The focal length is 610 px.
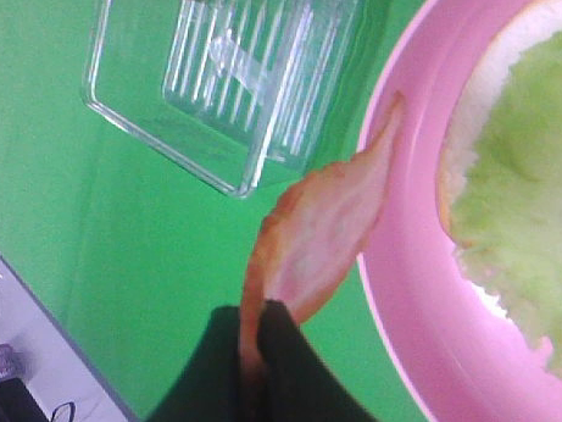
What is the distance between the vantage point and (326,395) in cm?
8.5

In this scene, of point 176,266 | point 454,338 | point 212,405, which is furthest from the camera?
point 176,266

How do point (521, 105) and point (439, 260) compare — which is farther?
point (439, 260)

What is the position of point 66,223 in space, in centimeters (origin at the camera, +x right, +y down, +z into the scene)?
(-15.9, 1.0, 44.4)

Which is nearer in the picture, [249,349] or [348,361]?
[249,349]

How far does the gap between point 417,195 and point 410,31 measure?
6.3cm

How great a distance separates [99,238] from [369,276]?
23.9 centimetres

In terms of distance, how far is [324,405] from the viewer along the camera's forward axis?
8.2 centimetres

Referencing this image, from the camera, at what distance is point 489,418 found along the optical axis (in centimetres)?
23.2

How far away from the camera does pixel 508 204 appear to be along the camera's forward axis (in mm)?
209

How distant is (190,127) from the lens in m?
0.33

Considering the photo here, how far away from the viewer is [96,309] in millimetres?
428

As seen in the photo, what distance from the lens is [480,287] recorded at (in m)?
0.22

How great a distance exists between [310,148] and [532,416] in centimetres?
14.1

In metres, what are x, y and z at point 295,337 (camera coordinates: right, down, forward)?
(0.002, 0.021, 0.102)

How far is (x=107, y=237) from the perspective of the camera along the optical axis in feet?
1.35

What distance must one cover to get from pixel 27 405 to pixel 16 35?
28.8 centimetres

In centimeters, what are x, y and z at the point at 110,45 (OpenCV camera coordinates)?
(-9.3, -9.0, 32.4)

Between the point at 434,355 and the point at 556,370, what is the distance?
0.149 ft

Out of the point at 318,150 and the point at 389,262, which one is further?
the point at 318,150

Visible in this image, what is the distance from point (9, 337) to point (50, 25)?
0.75 meters

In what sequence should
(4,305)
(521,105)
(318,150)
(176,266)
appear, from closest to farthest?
(521,105) < (318,150) < (176,266) < (4,305)

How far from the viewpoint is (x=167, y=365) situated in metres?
0.38
